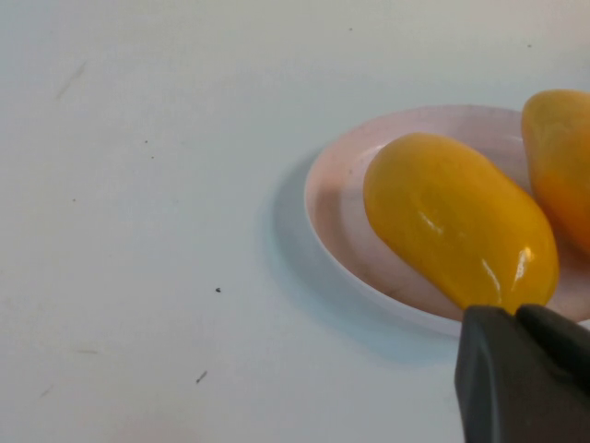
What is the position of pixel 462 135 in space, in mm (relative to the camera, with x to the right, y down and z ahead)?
(111, -61, 365)

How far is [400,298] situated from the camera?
0.278 m

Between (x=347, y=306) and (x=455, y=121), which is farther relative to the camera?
(x=455, y=121)

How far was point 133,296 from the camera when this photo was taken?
0.291 m

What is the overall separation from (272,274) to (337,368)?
2.63 inches

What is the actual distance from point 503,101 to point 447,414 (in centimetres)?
25.8

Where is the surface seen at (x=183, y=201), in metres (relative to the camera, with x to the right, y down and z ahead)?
(-0.067, -0.017, 0.346)

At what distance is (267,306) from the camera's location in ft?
0.918

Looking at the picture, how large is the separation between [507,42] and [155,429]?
16.34 inches

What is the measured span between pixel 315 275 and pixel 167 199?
0.115 m

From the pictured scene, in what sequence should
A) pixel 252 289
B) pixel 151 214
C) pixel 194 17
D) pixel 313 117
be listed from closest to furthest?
pixel 252 289 < pixel 151 214 < pixel 313 117 < pixel 194 17

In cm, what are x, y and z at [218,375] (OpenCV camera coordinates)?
(-3.3, 6.6, 25.3)

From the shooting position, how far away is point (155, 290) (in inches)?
11.54

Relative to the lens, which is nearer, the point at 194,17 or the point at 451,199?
the point at 451,199

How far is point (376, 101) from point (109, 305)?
0.247 meters

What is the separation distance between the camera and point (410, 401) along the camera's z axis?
23.7cm

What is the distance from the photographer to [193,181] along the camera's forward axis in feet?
1.186

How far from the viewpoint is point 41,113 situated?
440mm

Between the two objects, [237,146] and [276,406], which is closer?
[276,406]

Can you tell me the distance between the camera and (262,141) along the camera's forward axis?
390 millimetres

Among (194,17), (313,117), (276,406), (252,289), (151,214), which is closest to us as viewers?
(276,406)

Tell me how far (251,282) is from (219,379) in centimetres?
5.8

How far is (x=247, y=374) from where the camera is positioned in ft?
0.828
